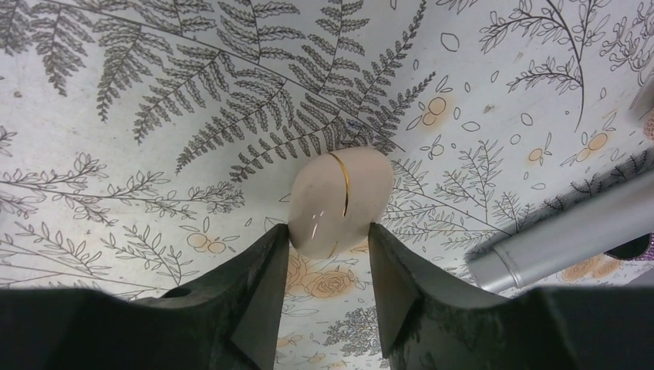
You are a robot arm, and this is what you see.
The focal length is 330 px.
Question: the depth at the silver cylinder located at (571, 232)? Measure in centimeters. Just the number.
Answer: 20.5

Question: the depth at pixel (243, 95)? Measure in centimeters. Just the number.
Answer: 12.0

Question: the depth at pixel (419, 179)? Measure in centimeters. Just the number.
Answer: 17.1

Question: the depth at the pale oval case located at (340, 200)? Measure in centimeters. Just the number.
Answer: 12.7

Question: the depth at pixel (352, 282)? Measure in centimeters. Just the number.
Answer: 21.3

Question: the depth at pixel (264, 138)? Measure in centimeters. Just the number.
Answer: 13.3

